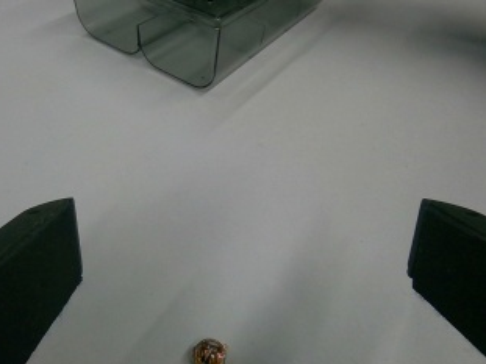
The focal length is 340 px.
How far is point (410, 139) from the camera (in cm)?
21.7
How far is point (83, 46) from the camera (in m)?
0.246
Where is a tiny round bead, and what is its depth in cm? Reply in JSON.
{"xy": [210, 353], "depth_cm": 12.2}
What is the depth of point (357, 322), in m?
0.140
